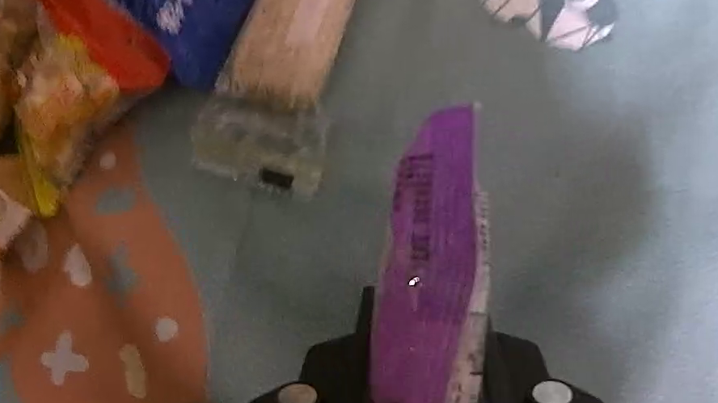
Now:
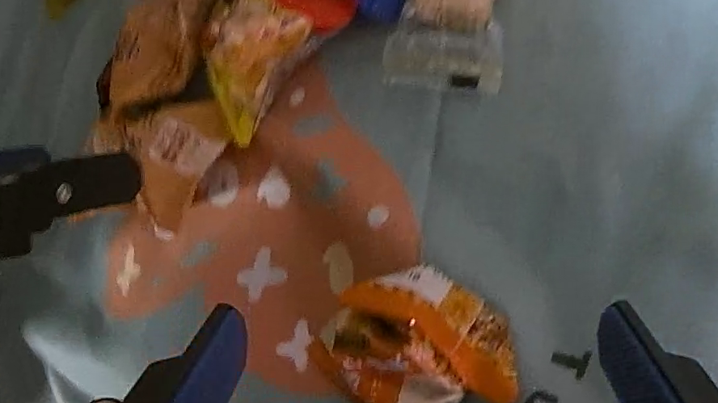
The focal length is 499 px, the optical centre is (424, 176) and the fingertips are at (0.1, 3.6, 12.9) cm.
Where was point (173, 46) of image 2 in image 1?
out of view
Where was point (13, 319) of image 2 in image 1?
out of view
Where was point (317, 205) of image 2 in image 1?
[112, 299]
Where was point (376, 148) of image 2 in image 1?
[177, 243]
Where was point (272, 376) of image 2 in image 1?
out of view
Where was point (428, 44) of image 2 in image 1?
[240, 127]
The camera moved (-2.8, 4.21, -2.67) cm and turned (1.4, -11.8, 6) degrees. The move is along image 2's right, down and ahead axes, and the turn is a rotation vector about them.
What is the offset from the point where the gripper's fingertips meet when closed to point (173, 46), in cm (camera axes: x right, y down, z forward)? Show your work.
Same point in image 1: out of view, so can't triangulate
Depth ≈ 18.2 cm
Right of the camera ≈ -10.4 cm
Down from the camera ≈ -5.4 cm
From the fingertips = (right, down, depth) - fingertips = (-10.4, -5.4, 18.2) - (0.1, 3.6, 12.9) = (-10.5, -9.0, 5.3) cm
Between the fingers? no
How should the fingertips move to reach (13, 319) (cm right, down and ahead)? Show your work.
Same point in image 1: out of view, so can't triangulate
Depth ≈ 20.6 cm
Right of the camera ≈ -23.8 cm
Down from the camera ≈ 8.3 cm
From the fingertips = (right, down, depth) - fingertips = (-23.8, 8.3, 20.6) - (0.1, 3.6, 12.9) = (-23.9, 4.7, 7.7) cm
Between the fingers? no
